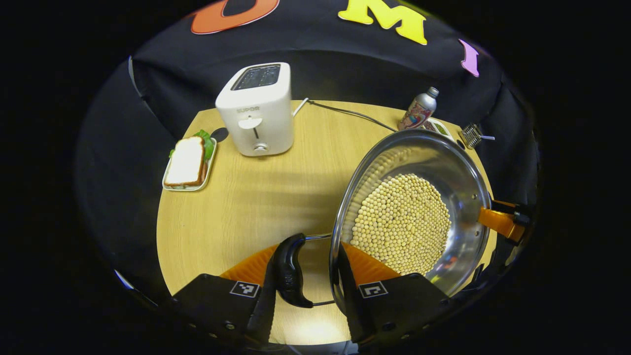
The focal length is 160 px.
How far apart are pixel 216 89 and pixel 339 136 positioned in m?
0.39

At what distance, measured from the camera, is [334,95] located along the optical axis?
1.145ft

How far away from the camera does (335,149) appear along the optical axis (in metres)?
0.24

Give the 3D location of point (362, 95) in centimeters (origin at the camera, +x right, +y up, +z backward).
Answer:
(12.7, 25.8, -35.5)

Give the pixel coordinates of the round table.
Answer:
(236, 206)

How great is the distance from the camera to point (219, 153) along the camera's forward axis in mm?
219

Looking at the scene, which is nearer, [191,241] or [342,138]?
[191,241]

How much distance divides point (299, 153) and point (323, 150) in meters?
0.04

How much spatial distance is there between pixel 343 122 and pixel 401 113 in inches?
6.80

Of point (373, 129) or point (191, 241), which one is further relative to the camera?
point (373, 129)

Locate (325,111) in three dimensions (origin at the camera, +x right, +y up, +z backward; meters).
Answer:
(0.021, 0.152, -0.279)

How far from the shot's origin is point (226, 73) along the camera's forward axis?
279 mm

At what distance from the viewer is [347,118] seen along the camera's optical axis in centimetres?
27.4

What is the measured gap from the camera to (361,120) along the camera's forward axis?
27.5cm

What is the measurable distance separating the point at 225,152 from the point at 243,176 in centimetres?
6.3

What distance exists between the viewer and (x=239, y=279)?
0.08 m

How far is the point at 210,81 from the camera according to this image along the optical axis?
0.955 ft
